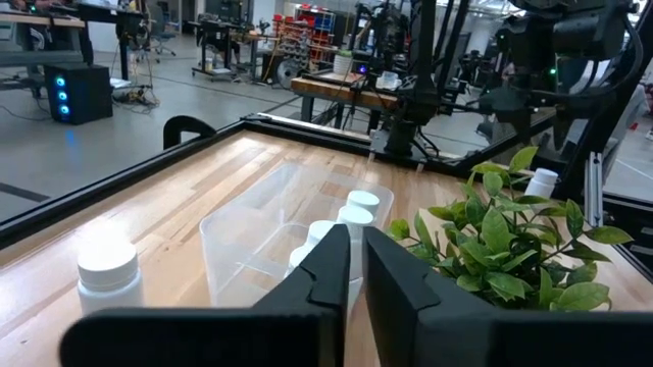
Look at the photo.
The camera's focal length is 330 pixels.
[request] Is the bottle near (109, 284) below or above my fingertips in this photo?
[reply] below
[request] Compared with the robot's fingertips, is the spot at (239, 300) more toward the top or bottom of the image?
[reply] bottom
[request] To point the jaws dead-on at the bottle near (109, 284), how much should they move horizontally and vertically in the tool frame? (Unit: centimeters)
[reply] 16 left, 8 down
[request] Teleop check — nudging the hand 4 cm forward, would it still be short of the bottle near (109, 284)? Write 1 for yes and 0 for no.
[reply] 1
